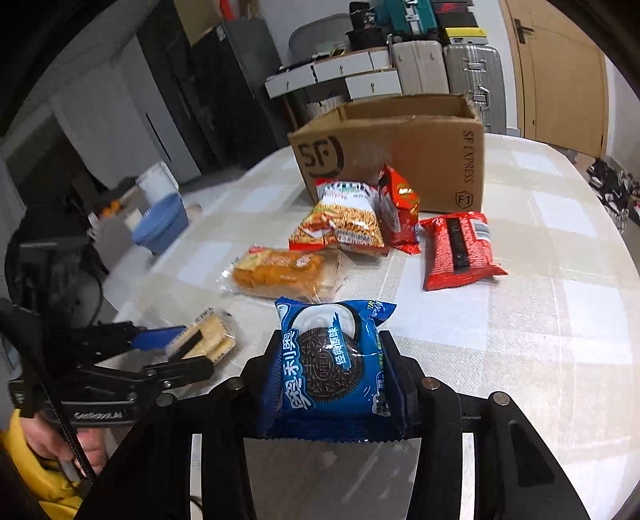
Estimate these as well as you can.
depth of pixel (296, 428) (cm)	8.3
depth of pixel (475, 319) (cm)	14.8
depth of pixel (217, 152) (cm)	215.6
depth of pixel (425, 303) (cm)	16.9
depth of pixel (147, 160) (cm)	228.4
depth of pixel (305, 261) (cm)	19.3
